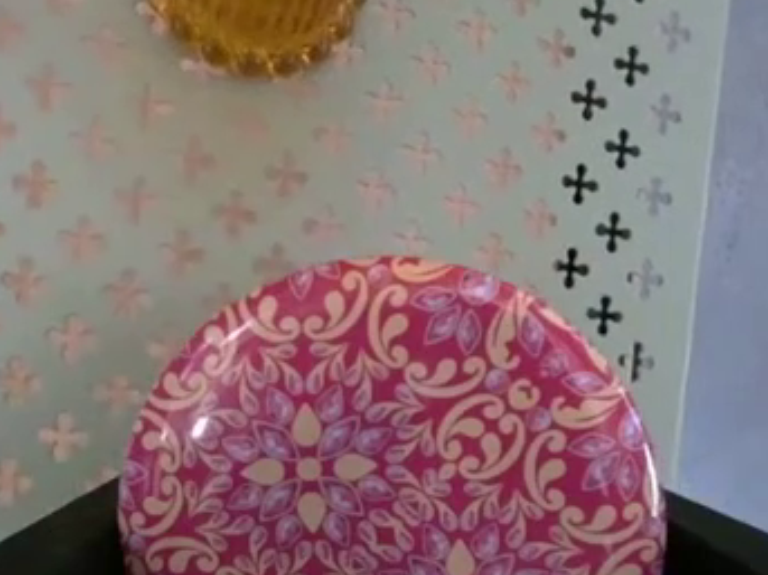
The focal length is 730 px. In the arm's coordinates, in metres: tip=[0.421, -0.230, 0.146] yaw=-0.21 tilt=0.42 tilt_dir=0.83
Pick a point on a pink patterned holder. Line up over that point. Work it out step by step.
Pink patterned holder: at (392, 515)
Going straight down, the gripper lands at: (386, 501)
Gap right in the image ~ -0.010 m
Gap up in the image ~ 0.004 m
Image right, in the arm's axes = (cos(yaw), sin(yaw)) = (cos(-0.21), sin(-0.21)) = (0.978, -0.208)
Image up, in the arm's axes = (-sin(yaw), cos(yaw)) = (0.208, 0.978)
Move = gap right * image right + gap up * image up = -0.010 * (0.978, -0.208) + 0.004 * (0.208, 0.978) = (-0.009, 0.006) m
Goal = tip + move = (0.421, -0.230) + (-0.009, 0.006) = (0.412, -0.224) m
Distance to move = sqrt((-0.009)**2 + 0.006**2) = 0.011 m
Already lined up (within 0.02 m)? 0.011 < 0.02, so yes
